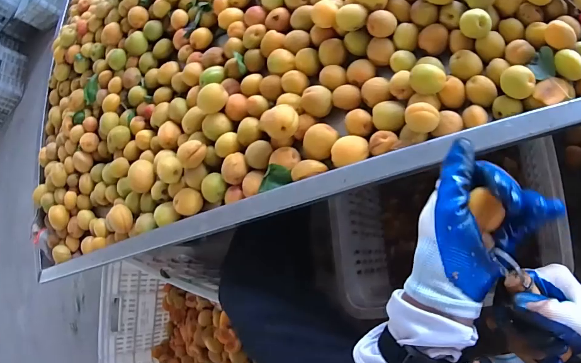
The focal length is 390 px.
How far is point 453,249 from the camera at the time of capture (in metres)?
0.28

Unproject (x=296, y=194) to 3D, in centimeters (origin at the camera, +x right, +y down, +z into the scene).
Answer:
(0.7, 1.5, 45.2)

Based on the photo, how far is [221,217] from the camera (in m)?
0.50

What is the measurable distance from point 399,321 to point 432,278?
47mm

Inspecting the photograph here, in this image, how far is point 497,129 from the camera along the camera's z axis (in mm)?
354

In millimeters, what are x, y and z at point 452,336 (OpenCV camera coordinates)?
(124, 125, 271)

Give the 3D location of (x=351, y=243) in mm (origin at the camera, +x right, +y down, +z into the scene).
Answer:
(102, 105, 647)

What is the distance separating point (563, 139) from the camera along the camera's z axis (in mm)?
629

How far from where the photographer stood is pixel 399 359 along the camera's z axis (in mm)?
293

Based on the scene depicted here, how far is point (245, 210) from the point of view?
0.48 m

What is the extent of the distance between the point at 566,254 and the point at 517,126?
24.4 cm

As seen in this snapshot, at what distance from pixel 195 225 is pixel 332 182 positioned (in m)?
0.20

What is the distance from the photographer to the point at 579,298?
25.5 cm

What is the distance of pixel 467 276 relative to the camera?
0.28m

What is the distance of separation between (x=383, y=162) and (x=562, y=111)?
8.03 inches

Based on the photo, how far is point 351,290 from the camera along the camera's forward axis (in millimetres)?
598

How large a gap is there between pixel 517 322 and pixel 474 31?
1.055 feet
